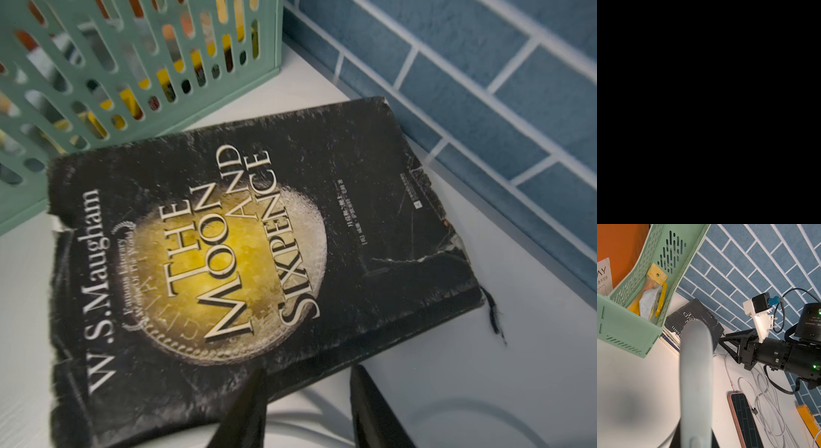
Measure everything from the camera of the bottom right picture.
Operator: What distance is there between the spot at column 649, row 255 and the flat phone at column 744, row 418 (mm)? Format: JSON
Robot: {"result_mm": 442}
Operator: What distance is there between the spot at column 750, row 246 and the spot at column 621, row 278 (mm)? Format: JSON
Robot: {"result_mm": 355}
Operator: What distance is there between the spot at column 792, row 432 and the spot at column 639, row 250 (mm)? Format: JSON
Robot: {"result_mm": 704}
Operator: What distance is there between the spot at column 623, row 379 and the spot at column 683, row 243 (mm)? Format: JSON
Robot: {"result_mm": 329}
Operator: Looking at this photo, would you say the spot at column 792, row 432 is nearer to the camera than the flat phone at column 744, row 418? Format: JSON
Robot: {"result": false}
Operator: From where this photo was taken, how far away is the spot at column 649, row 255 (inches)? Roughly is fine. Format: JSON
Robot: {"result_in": 12}
